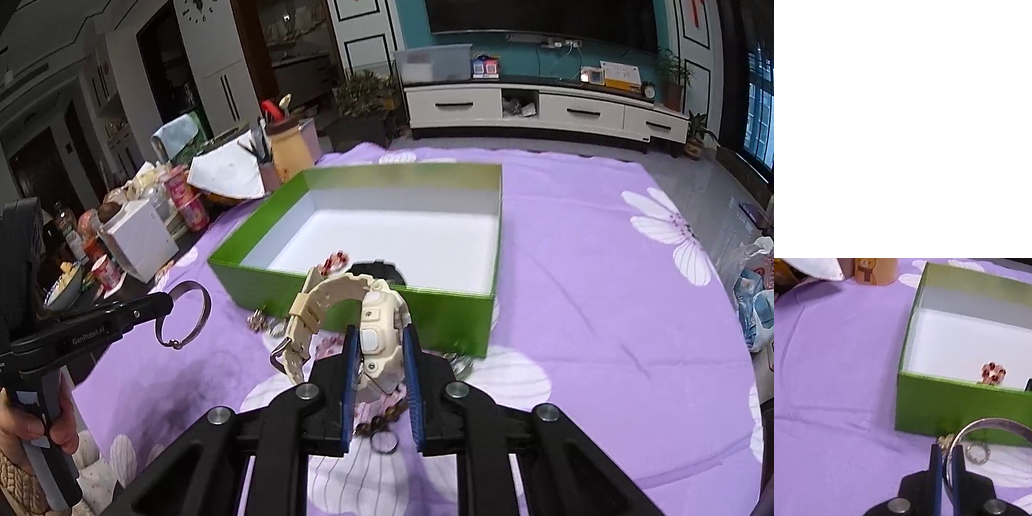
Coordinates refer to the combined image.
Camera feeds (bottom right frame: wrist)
[request] Which is the more faraway one, the purple cloth seen at (802, 385) or the surface at (812, 515)?
[reply] the purple cloth seen at (802, 385)
[request] Which is the more faraway one, the surface at (1028, 379) or the surface at (856, 504)?
[reply] the surface at (1028, 379)
[request] Which is the more faraway one, the surface at (807, 363) or the surface at (808, 458)?
[reply] the surface at (807, 363)
[request] Give me the depth of the surface at (822, 455).
[reply] 8.7 inches
[request] From this vantage point, how far off is the surface at (955, 410)?
[reply] 8.2 inches
